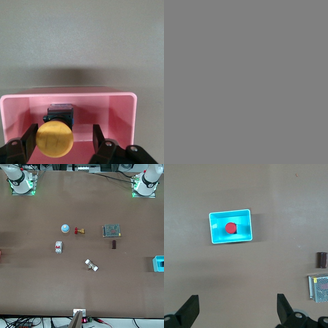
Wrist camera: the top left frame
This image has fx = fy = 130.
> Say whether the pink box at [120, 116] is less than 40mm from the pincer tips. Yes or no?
no
